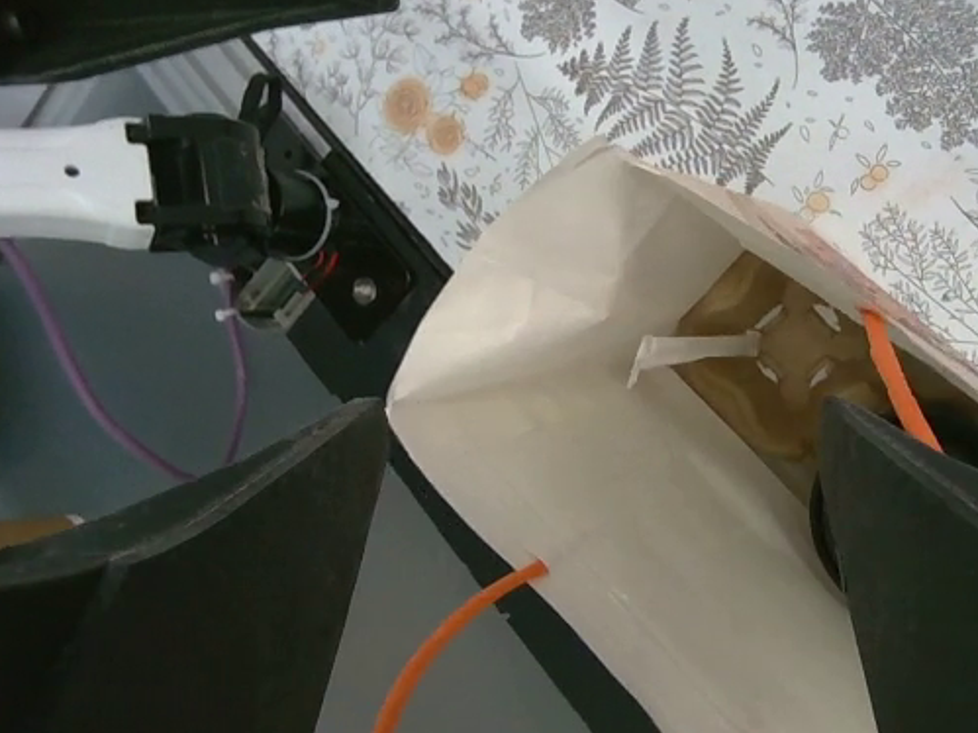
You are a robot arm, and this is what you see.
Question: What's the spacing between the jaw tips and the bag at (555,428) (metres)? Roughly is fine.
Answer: 0.14 m.

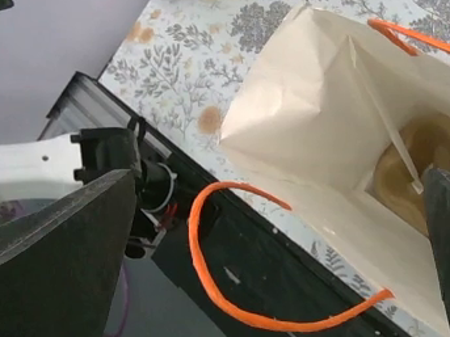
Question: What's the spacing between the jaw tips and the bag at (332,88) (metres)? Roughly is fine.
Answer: 0.22 m.

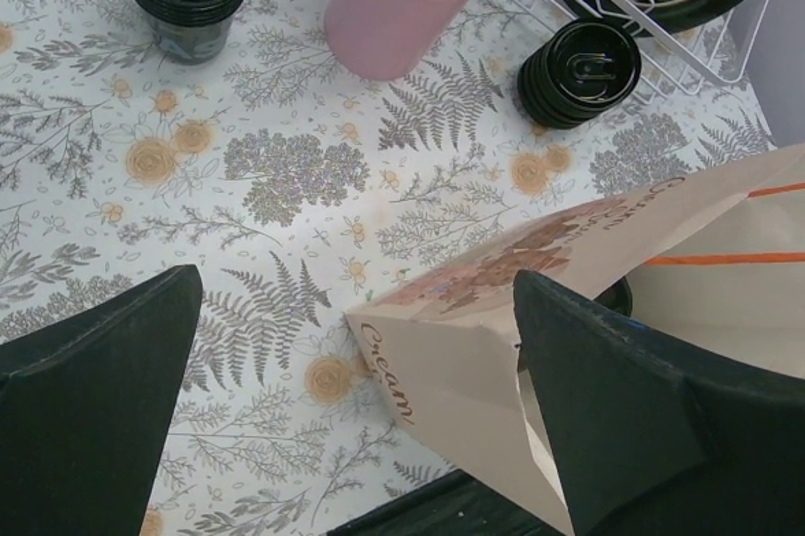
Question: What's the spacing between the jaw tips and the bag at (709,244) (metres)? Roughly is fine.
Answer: 0.32 m.

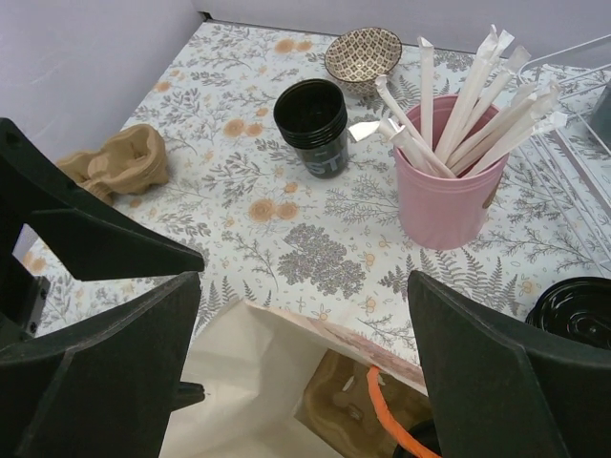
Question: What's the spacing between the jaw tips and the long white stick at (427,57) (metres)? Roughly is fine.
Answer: 0.29 m.

